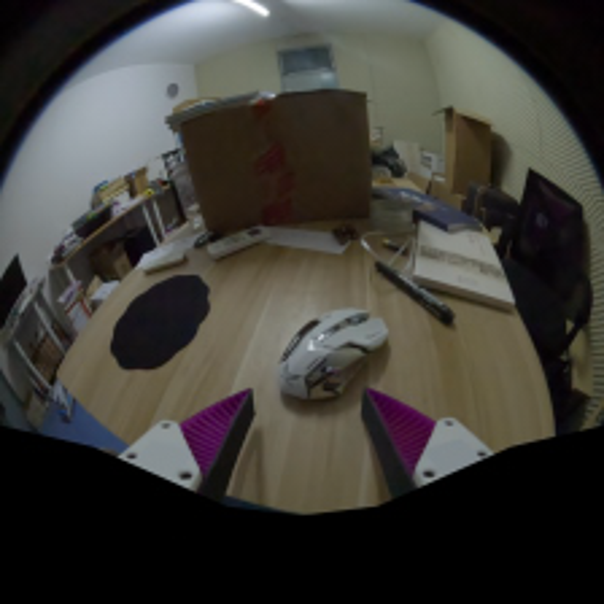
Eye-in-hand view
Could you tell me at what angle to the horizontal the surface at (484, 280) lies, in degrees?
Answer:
1
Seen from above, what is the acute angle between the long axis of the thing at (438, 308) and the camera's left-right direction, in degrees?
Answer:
62
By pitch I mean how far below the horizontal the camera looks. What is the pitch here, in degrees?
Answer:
40
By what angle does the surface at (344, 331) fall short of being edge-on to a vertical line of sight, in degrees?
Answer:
77
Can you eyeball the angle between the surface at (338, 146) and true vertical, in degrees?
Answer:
0
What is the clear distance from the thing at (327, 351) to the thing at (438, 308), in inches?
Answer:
3.1
